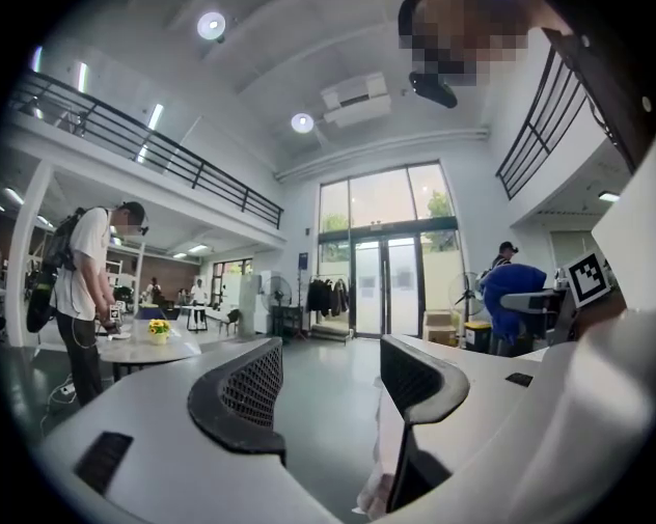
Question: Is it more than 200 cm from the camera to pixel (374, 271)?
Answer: Yes

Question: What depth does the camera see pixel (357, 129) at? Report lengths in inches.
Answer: 143.5 in

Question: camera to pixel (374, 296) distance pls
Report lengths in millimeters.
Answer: 3433 mm

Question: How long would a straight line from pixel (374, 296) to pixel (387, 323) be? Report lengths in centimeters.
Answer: 66.8 cm

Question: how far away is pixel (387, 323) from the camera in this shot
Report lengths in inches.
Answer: 125.1 in

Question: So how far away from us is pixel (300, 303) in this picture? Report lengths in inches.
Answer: 146.1 in

